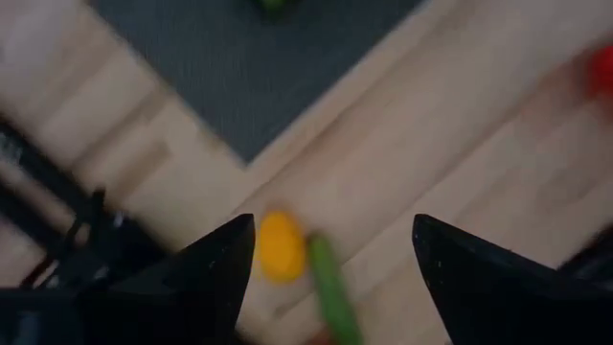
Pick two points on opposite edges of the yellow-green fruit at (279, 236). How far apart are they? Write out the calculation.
Physical size ≈ 7.5 cm
Opposite edges: (278, 210), (283, 282)
Apparent size = √((283 − 278)² + (282 − 210)²) = 72 px
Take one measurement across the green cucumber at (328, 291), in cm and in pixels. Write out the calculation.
Physical size ≈ 3.1 cm
Opposite edges: (318, 295), (344, 287)
Apparent size = √((344 − 318)² + (295 − 287)²) = 27 px
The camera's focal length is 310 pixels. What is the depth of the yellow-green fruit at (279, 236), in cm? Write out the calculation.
Depth = focal length × physical size / apparent size = 310 × 7.5 / 72 = 32.3 cm
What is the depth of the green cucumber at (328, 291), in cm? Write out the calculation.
Depth = focal length × physical size / apparent size = 310 × 3.1 / 27 = 35.6 cm
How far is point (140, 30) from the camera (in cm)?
31.9
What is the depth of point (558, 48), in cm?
34.9
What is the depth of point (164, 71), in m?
0.328
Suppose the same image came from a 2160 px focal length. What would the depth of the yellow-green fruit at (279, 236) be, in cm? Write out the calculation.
Depth = focal length × physical size / apparent size = 2160 × 7.5 / 72 = 225.0 cm
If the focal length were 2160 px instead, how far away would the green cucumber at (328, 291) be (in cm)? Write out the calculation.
Depth = focal length × physical size / apparent size = 2160 × 3.1 / 27 = 248.0 cm
